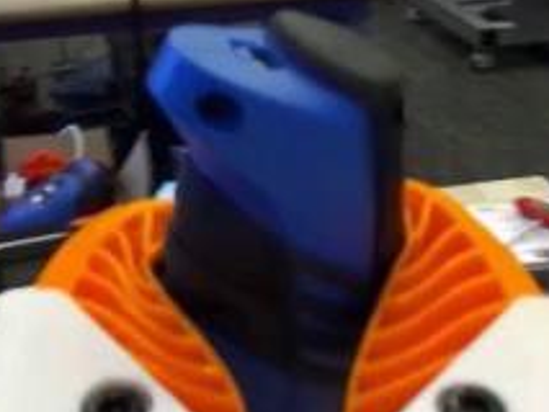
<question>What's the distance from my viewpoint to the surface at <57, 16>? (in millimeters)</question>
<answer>Approx. 2174 mm</answer>
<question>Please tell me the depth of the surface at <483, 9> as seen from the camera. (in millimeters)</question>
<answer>Approx. 3855 mm</answer>
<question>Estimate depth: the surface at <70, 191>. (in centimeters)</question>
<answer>Approx. 114.7 cm</answer>
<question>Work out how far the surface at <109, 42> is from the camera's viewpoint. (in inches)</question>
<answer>Approx. 115.4 in</answer>
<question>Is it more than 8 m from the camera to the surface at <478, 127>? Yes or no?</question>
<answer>No</answer>
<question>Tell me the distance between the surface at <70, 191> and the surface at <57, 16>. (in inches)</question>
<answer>Approx. 44.9 in</answer>
